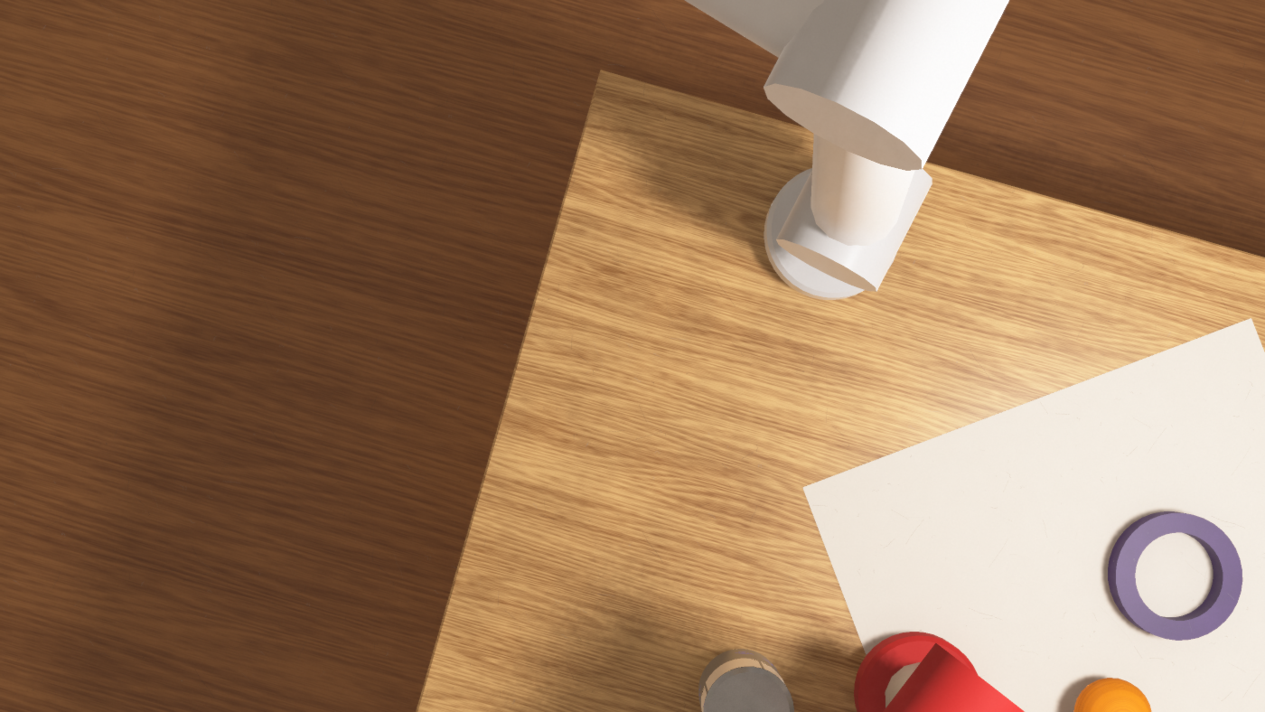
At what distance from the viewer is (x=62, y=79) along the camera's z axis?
2.121 meters

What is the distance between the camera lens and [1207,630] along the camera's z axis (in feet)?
4.596

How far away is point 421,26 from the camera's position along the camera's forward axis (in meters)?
2.124

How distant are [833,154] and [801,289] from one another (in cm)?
45.7

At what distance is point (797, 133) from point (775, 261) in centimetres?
12.4

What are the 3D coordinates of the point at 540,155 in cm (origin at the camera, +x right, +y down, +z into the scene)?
(-12.0, -26.2, 211.7)

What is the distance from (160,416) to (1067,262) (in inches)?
47.72

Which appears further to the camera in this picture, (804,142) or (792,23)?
(804,142)

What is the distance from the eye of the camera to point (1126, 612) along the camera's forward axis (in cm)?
140.4

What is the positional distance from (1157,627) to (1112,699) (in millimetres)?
81

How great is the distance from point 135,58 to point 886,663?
1311mm

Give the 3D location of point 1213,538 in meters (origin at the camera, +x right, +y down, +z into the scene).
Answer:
(0.504, 0.158, 1.404)

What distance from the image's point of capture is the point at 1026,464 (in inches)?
56.31

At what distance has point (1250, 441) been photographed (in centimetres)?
143.1

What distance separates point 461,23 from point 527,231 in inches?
11.30

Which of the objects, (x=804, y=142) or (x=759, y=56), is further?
(x=759, y=56)

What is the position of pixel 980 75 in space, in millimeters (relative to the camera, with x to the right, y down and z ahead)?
(456, -367, 2121)

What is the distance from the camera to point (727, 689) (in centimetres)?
131.4

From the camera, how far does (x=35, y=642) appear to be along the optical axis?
6.867 feet

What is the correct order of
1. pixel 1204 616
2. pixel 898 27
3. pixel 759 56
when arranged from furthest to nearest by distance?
pixel 759 56
pixel 1204 616
pixel 898 27

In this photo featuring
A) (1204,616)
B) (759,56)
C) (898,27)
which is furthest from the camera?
(759,56)

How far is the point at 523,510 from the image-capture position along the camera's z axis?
4.690 feet
